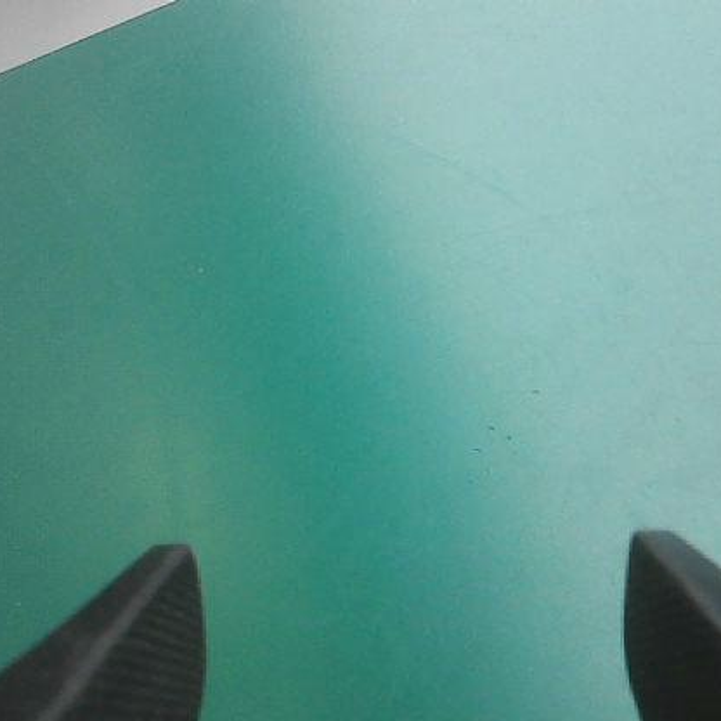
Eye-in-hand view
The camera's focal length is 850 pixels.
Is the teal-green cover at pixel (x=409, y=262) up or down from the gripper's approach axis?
down

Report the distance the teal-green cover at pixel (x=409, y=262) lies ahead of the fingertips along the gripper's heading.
approx. 14.8 in

